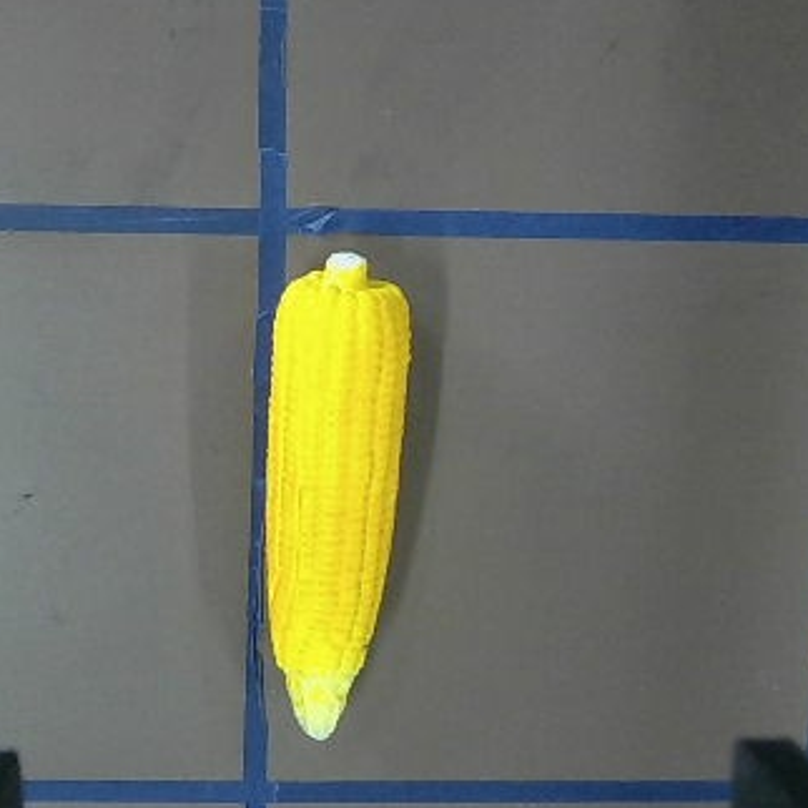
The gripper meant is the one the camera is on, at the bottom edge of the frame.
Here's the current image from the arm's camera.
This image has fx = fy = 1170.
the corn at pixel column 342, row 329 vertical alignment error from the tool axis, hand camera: up by 0.041 metres
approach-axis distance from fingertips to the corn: 0.243 metres
